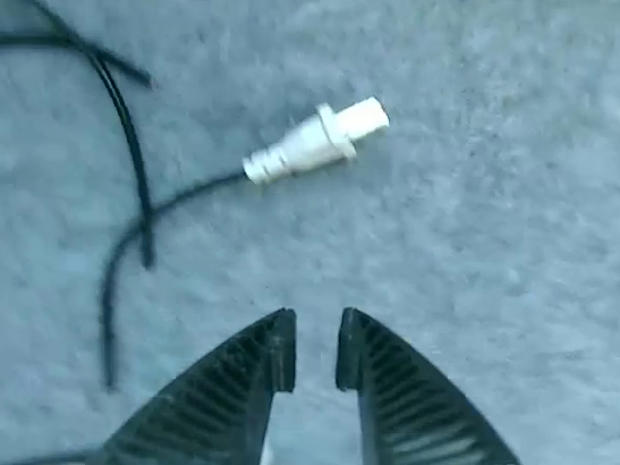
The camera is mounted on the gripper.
[request] What is the range offset of pixel (1, 245) behind pixel (370, 349), in inches? Digits only.
[reply] 4.3
[request] Looking at this photo, what's the depth of the small white plug @ (321, 141), in inches? Digits only.
[reply] 7.3
[request] Work out how far pixel (463, 194) is from the camera's viewpoint. Answer in inches. Digits only.
[reply] 7.6
[request] Camera distance of pixel (520, 296), in inches? Digits only.
[reply] 7.8
